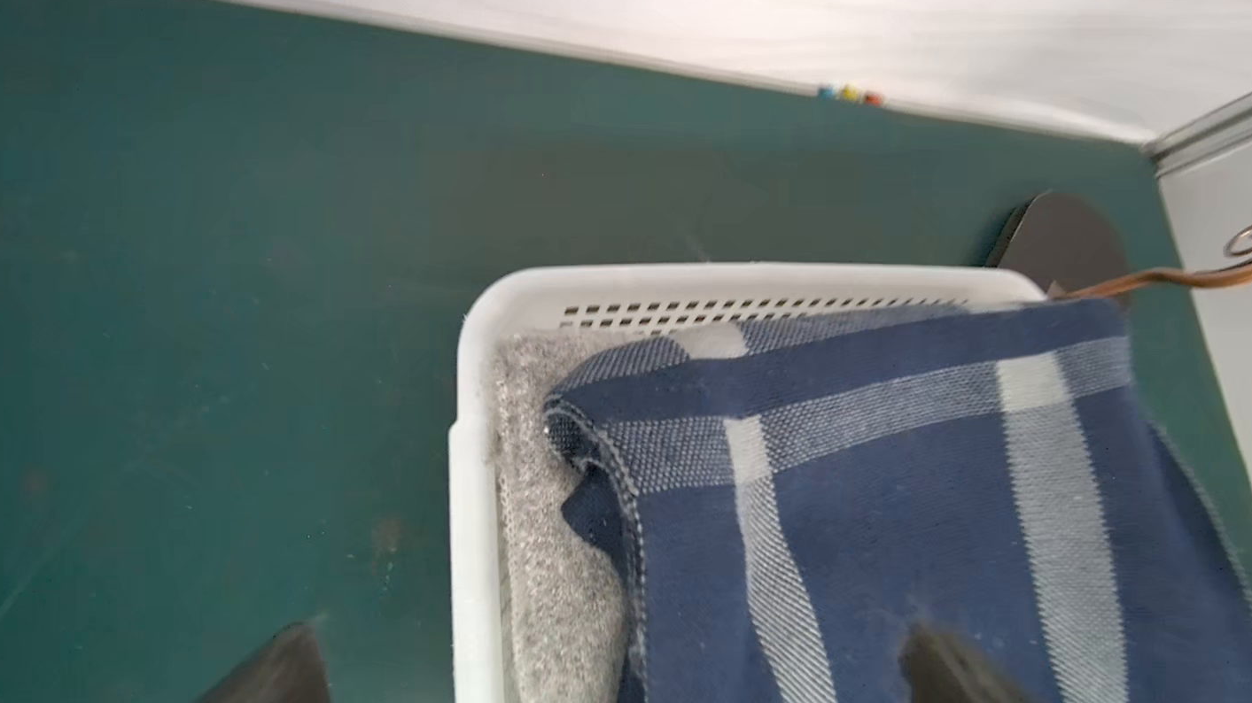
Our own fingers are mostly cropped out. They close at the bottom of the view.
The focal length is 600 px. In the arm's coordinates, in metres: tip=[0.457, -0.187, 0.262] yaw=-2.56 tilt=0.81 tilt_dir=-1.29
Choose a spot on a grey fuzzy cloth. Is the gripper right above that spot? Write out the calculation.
Grey fuzzy cloth: at (565, 587)
Going straight down, the gripper lands at: (510, 588)
Error right in the image ≈ 0.019 m
Error up in the image ≈ 0.001 m
Image right, in the arm's axes = (cos(yaw), sin(yaw)) = (cos(-2.56), sin(-2.56)) = (-0.836, -0.549)
Image up, in the arm's axes = (-sin(yaw), cos(yaw)) = (0.549, -0.836)
Move = error right × image right + error up × image up = 0.019 × (-0.836, -0.549) + 0.001 × (0.549, -0.836) = (-0.015, -0.011) m
Goal = tip + move = (0.457, -0.187) + (-0.015, -0.011) = (0.442, -0.198) m
Distance to move = √((-0.015)² + (-0.011)²) = 0.019 m
Lined up (within 0.02 m)? 0.019 < 0.02, so yes
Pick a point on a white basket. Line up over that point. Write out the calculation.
White basket: at (648, 299)
Going straight down, the gripper lands at: (510, 588)
Error right in the image ≈ 0.062 m
Error up in the image ≈ 0.118 m
Image right, in the arm's axes = (cos(yaw), sin(yaw)) = (cos(-2.56), sin(-2.56)) = (-0.836, -0.549)
Image up, in the arm's axes = (-sin(yaw), cos(yaw)) = (0.549, -0.836)
Move = error right × image right + error up × image up = 0.062 × (-0.836, -0.549) + 0.118 × (0.549, -0.836) = (0.013, -0.133) m
Goal = tip + move = (0.457, -0.187) + (0.013, -0.133) = (0.470, -0.320) m
Distance to move = √(0.013² + (-0.133)²) = 0.134 m
Already lined up (within 0.02 m)? 0.134 ≥ 0.02, so no
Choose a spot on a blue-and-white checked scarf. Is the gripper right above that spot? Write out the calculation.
Blue-and-white checked scarf: at (854, 476)
Going straight down, the gripper lands at: (510, 588)
Error right in the image ≈ 0.125 m
Error up in the image ≈ 0.037 m
Image right, in the arm's axes = (cos(yaw), sin(yaw)) = (cos(-2.56), sin(-2.56)) = (-0.836, -0.549)
Image up, in the arm's axes = (-sin(yaw), cos(yaw)) = (0.549, -0.836)
Move = error right × image right + error up × image up = 0.125 × (-0.836, -0.549) + 0.037 × (0.549, -0.836) = (-0.084, -0.100) m
Goal = tip + move = (0.457, -0.187) + (-0.084, -0.100) = (0.373, -0.287) m
Distance to move = √((-0.084)² + (-0.100)²) = 0.131 m
Lined up (within 0.02 m)? 0.131 ≥ 0.02, so no
